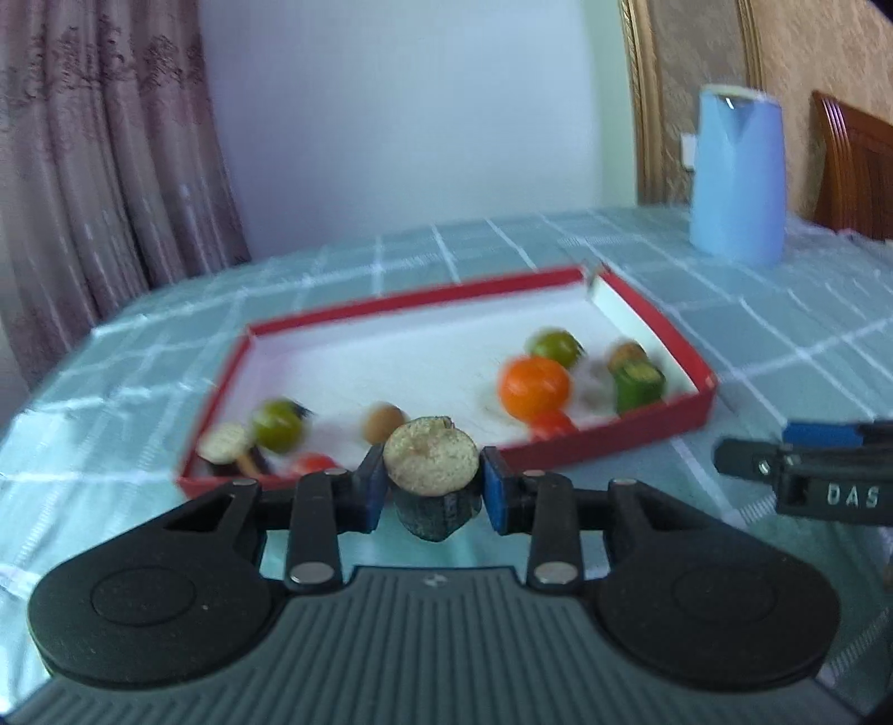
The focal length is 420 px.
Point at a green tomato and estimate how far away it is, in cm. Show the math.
Position in the image: (554, 346)
Opposite edges: (532, 336), (581, 356)
Span in pixels = √((581 − 532)² + (356 − 336)²) = 53 px
Real span ≈ 3.6 cm
Distance from the camera = focal length × real span / span in pixels = 420 × 3.6 / 53 = 28.5 cm
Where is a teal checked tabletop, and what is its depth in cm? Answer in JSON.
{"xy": [782, 335], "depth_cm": 27.9}
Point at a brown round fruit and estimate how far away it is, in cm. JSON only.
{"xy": [628, 353], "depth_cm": 25.2}
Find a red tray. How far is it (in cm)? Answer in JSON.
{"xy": [614, 444], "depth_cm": 20.1}
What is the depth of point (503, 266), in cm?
47.2
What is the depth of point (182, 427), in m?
0.281
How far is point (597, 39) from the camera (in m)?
0.793
